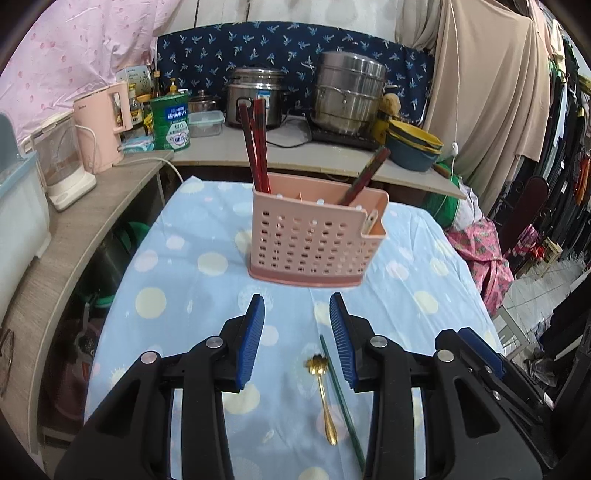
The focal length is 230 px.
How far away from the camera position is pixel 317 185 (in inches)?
12.09

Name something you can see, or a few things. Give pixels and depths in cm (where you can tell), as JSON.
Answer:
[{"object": "green tin", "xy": [171, 122], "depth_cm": 54.3}, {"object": "side shelf", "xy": [74, 229]}, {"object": "green chopstick", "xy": [340, 395], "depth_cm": 22.4}, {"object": "steel steamer pot", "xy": [351, 96], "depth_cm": 66.3}, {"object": "pink kettle", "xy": [101, 125]}, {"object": "blue dotted tablecloth", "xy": [177, 280], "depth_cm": 30.7}]

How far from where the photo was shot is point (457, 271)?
416mm

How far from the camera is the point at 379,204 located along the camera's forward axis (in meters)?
0.323

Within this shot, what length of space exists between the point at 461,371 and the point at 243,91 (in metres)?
0.932

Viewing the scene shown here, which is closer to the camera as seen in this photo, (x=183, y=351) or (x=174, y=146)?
(x=183, y=351)

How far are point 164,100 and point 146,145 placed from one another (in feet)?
0.550

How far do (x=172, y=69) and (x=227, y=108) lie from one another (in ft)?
1.656

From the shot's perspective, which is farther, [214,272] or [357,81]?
[357,81]

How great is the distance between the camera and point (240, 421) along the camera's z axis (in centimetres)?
18.8

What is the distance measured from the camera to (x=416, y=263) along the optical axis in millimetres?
418

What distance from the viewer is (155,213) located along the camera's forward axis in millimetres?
660

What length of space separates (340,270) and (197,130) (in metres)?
0.712

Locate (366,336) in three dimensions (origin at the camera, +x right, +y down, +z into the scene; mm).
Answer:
(28, 39, 82)

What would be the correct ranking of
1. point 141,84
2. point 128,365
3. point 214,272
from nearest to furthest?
1. point 128,365
2. point 214,272
3. point 141,84

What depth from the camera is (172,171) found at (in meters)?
0.695

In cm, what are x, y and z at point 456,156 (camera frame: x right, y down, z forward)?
(96.6, -50.0, 105.3)

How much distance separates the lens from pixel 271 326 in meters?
0.285
